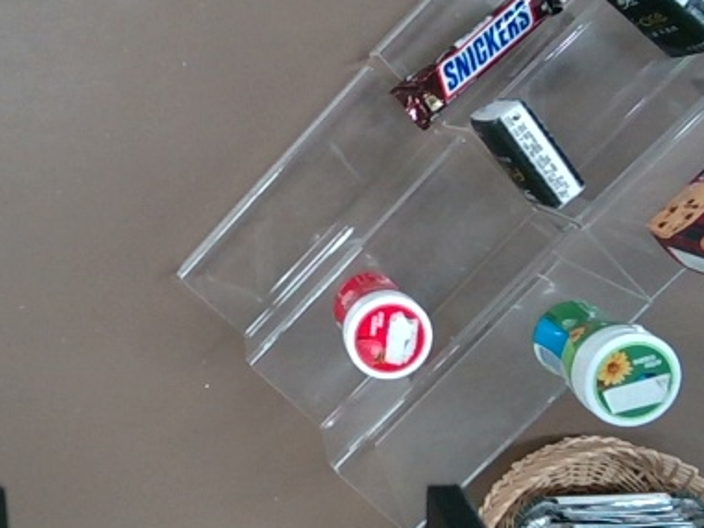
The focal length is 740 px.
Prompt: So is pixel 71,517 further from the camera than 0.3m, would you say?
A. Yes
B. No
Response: A. Yes

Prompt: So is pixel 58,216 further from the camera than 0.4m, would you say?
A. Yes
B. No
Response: A. Yes

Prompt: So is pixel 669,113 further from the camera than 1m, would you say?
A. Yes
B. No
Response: B. No

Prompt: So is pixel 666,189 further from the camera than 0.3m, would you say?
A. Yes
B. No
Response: A. Yes

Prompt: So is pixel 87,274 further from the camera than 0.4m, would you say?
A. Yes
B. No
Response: A. Yes

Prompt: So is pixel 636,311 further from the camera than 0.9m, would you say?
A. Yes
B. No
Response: B. No

